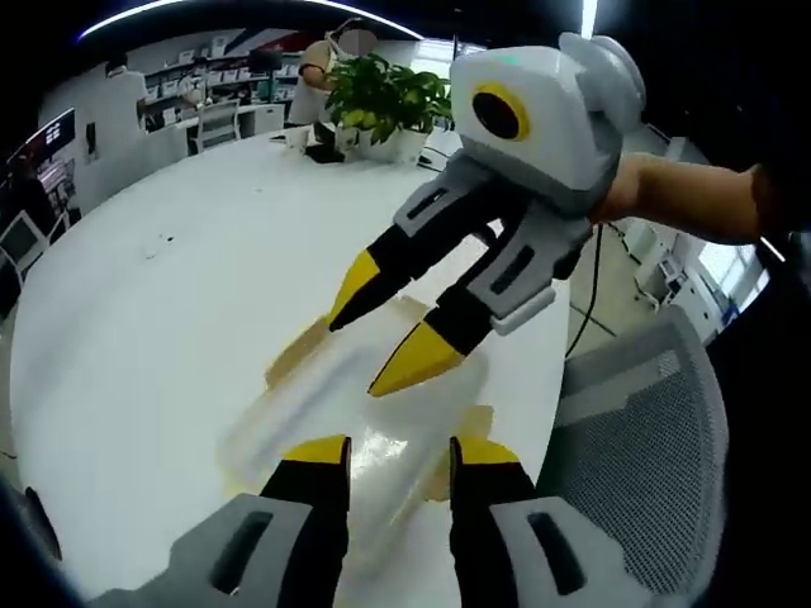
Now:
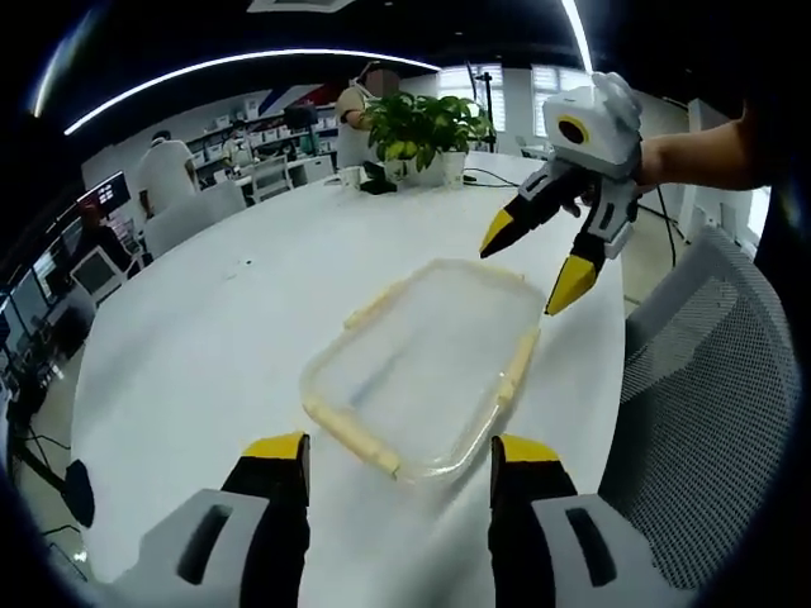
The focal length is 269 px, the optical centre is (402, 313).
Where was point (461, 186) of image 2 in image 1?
[414, 168]
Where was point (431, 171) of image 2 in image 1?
[385, 147]
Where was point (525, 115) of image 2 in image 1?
hidden
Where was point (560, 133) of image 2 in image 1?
moved
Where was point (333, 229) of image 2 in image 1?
[267, 204]
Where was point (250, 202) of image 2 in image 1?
[192, 147]
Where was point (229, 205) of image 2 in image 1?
[168, 155]
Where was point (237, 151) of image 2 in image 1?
[192, 90]
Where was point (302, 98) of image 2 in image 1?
[272, 41]
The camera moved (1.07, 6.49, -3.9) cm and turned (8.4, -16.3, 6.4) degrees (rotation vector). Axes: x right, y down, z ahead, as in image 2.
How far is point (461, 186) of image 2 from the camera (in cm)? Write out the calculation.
In image 1: (414, 168)
Lens distortion: too large to triangulate
Depth by eye ≈ 72.0 cm
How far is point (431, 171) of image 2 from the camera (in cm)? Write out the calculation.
In image 1: (385, 147)
Lens distortion: too large to triangulate
Depth by eye ≈ 70.2 cm
